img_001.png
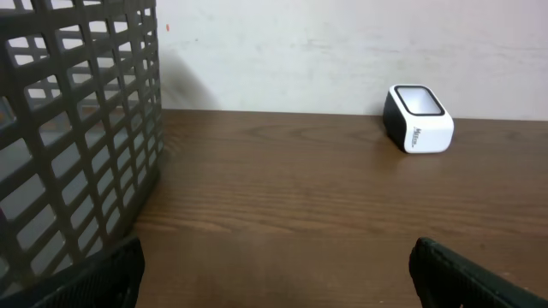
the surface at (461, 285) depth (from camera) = 6.9 centimeters
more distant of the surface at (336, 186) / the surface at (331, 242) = The surface at (336, 186)
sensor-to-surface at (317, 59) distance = 55.6 centimeters
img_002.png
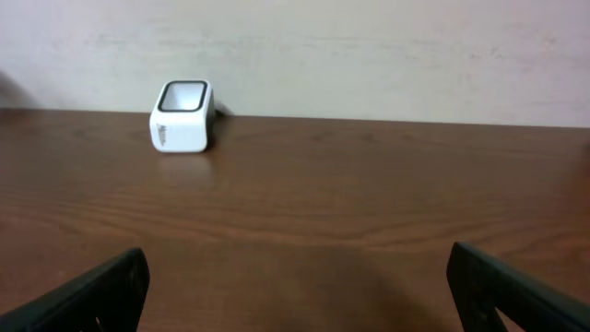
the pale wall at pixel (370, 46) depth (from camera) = 52.8 centimeters
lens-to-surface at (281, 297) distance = 26.4 centimeters
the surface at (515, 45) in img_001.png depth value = 55.0 centimeters
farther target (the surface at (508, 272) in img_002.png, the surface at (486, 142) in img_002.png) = The surface at (486, 142) in img_002.png
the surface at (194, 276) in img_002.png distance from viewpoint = 28.3 centimeters
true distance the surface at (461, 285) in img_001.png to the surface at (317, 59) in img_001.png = 53.6 centimeters
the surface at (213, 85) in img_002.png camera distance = 58.6 centimeters
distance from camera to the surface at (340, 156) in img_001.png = 46.6 centimeters
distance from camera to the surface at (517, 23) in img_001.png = 52.8 centimeters
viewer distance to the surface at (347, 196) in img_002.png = 38.5 centimeters
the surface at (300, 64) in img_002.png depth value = 55.2 centimeters
